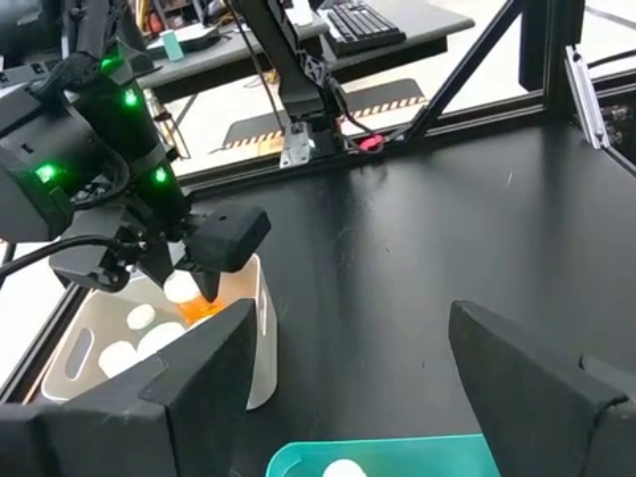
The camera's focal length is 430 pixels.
### Robot, how far forward along the gripper's pointing direction is the white cap at (117, 358) from your fingertips in centimetres? Tell me briefly.
About 24.8cm.

### What vertical correction in the tool frame aligns the tool tip with the white cap at (117, 358) in centimetres? Tell me briefly.
Estimate: 18.8cm down.

### Along the approach axis only, how far from the fingertips to the white bin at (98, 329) in centimetres? Tell me briefly.
Around 29.3cm to go.

### what's the forward distance to the bottle at (196, 309) from the fingertips along the approach axis
Give it in centimetres. Tell me briefly.
25.4cm in the pointing direction.

